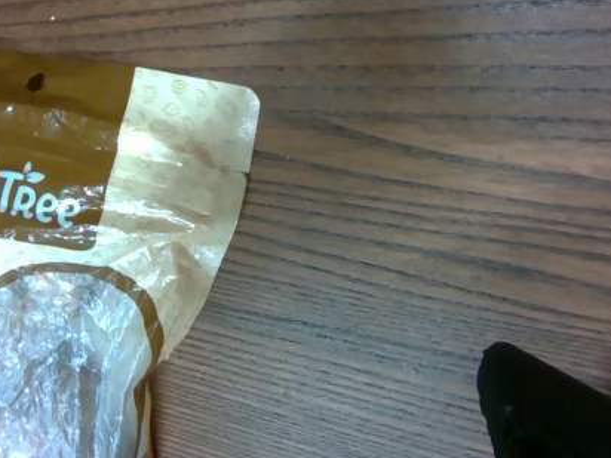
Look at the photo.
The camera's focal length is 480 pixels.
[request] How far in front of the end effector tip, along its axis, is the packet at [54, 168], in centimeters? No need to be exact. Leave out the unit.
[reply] 8
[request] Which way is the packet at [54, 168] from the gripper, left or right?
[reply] left
